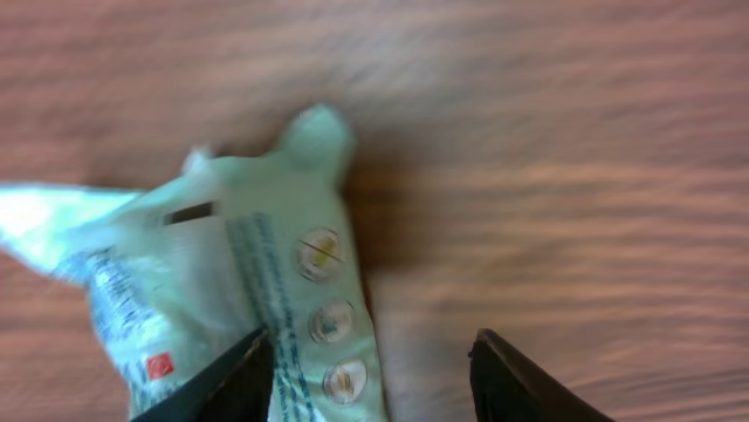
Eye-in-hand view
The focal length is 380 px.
what correction lines the end effector up with the mint-green snack packet @ (206, 258)? horizontal and vertical
Reply in plain English. 3.6 cm to the left and 2.7 cm up should do it.
